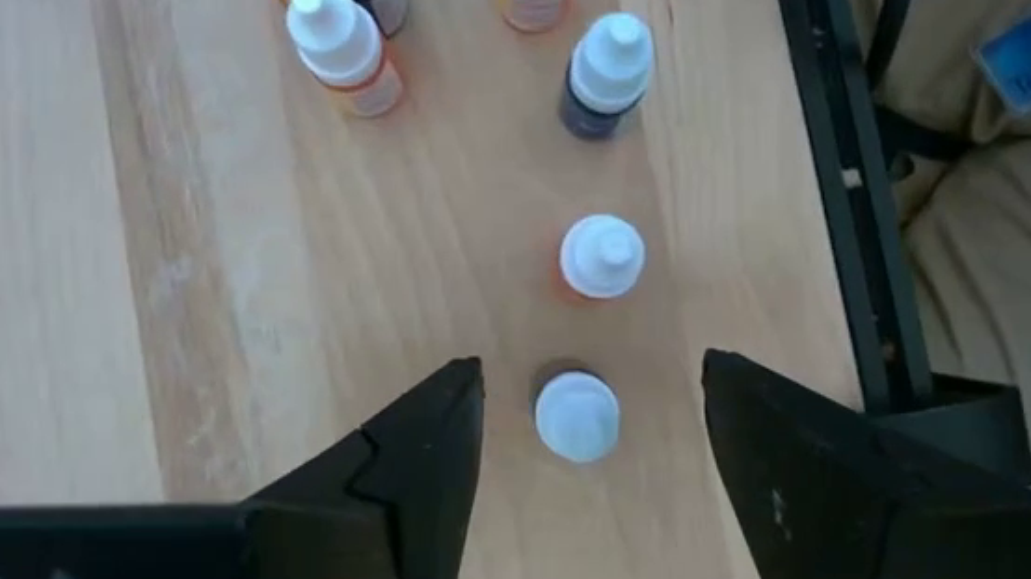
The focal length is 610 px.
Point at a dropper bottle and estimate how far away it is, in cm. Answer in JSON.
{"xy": [332, 26], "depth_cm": 12.0}
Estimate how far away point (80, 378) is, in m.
0.154
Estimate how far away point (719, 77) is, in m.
0.165
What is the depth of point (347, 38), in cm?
12.1
